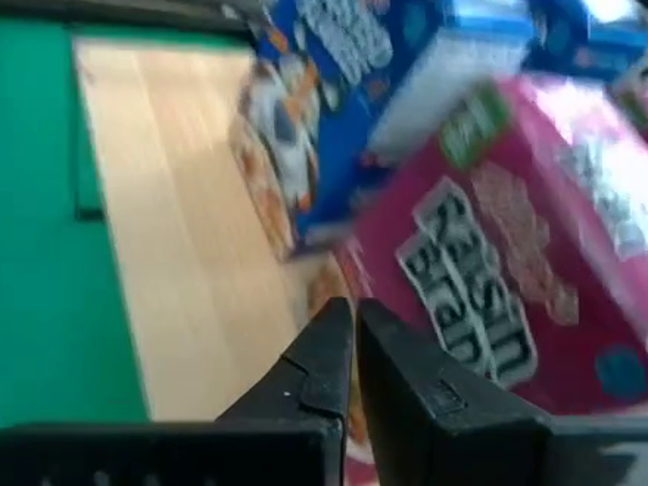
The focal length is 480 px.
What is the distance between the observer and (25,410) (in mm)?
264

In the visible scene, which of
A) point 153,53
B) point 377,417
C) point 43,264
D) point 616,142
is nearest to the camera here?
point 377,417

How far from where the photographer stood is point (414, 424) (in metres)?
0.07

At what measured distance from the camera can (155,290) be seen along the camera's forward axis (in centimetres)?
17.6

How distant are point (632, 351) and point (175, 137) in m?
0.19

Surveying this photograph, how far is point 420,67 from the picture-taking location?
12.4 cm

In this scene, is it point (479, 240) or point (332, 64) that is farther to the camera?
point (332, 64)

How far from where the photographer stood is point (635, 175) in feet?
0.33

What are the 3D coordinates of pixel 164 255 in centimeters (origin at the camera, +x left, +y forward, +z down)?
(6.2, 18.5, 0.5)

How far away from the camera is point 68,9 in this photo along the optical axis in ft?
1.40

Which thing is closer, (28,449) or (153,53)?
(28,449)

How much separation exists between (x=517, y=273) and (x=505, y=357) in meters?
0.02

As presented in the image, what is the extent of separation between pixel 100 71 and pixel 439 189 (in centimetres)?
18.1

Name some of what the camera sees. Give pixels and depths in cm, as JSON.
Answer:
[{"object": "pink Raisin Bran box", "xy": [541, 274], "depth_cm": 9.9}]

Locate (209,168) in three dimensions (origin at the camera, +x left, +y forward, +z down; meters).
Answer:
(0.052, 0.216, -0.034)

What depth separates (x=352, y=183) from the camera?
16.3 centimetres

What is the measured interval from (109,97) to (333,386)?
0.20m

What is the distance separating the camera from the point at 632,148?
10.8cm
